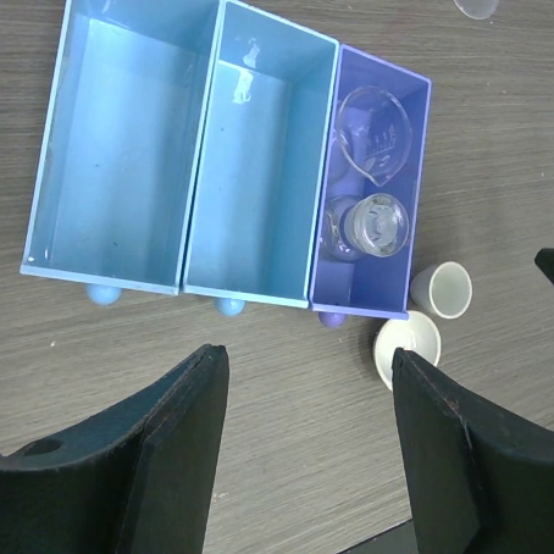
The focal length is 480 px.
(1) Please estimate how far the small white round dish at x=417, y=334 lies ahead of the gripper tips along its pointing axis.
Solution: 0.147 m.
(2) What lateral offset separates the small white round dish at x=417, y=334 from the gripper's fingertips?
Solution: 0.086 m to the right.
